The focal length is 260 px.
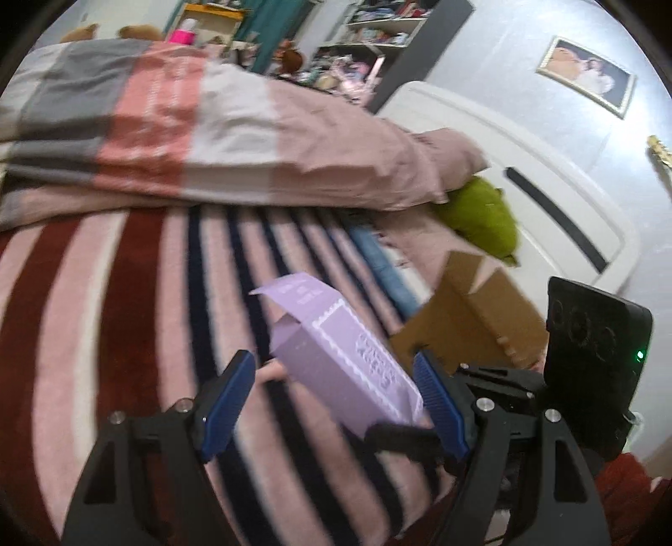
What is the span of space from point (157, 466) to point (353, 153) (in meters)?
0.587

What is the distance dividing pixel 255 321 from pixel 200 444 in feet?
0.791

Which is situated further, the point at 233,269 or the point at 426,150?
the point at 426,150

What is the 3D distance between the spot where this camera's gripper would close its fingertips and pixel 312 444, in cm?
15.5

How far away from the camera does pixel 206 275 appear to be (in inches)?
12.14

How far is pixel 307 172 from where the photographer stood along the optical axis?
1.480ft

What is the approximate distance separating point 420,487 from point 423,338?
200 mm

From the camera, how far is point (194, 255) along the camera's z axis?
32.0 centimetres

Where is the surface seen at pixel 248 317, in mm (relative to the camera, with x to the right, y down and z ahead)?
(-104, 39, 295)

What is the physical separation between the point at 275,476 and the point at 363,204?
1.783 feet

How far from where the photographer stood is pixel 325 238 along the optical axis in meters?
0.523

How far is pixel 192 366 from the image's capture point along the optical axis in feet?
0.706

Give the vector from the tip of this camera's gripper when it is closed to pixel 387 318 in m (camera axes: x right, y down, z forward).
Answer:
(0.088, 0.022, 0.296)

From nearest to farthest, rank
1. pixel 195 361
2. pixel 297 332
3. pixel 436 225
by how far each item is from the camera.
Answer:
pixel 297 332 → pixel 195 361 → pixel 436 225

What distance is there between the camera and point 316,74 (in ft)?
4.027

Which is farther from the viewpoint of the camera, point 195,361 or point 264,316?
point 264,316

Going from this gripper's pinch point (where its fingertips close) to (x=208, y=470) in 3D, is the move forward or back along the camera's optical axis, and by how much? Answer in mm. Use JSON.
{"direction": "forward", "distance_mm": 22}

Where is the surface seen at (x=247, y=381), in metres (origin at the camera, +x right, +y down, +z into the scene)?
(-0.040, 0.044, 0.106)

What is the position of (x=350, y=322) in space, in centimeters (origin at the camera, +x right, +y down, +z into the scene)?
(0.8, 2.0, 13.4)

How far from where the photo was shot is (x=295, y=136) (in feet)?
1.409

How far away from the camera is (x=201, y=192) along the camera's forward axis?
0.364m

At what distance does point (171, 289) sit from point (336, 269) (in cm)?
28.1

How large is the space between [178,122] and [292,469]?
0.497 m

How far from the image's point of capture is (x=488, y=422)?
0.064 meters

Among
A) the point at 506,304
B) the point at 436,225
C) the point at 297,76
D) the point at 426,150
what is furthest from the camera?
the point at 297,76

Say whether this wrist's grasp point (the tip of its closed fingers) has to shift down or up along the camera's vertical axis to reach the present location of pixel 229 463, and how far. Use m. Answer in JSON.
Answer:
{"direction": "down", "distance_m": 0.118}

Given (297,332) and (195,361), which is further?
(195,361)
